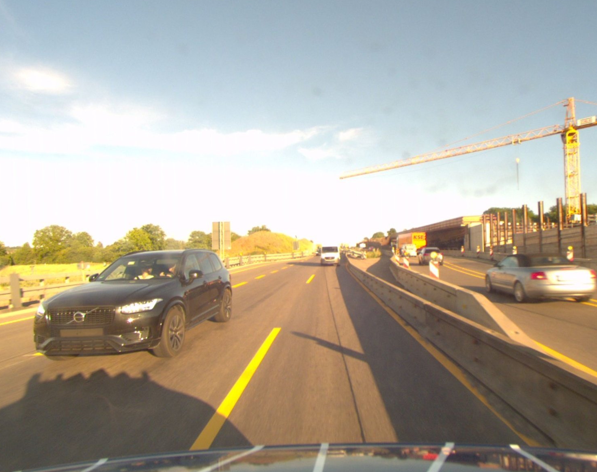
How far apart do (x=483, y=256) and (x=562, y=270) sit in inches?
1470

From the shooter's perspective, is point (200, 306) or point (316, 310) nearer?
point (200, 306)

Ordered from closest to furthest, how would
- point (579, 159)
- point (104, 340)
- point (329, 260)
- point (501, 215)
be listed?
point (104, 340)
point (329, 260)
point (501, 215)
point (579, 159)

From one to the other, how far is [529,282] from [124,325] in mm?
9084

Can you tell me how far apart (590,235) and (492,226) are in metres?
18.5

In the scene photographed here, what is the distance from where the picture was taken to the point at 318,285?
733 inches

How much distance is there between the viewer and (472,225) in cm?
5642

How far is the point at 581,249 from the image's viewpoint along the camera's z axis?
30.5m

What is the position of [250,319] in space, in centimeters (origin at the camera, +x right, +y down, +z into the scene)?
(-124, 224, 984)

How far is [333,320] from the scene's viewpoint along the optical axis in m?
9.07

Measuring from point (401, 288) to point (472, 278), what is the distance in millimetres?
5607

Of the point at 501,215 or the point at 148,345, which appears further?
the point at 501,215

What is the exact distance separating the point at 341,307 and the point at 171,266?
19.0ft

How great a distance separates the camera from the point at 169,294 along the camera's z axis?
6229 mm

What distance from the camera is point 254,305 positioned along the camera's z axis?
1263 cm

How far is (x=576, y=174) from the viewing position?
7155cm

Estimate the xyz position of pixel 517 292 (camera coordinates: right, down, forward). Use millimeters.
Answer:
(6100, 1562, 9754)

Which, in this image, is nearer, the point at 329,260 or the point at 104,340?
the point at 104,340

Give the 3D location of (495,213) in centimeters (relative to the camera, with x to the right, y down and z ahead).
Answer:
(3106, -337, 5604)

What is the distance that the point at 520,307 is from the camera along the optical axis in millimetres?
9781

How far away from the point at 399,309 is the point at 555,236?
112ft

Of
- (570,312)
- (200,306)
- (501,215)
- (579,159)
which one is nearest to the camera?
(200,306)

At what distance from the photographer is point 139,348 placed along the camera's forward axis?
210 inches
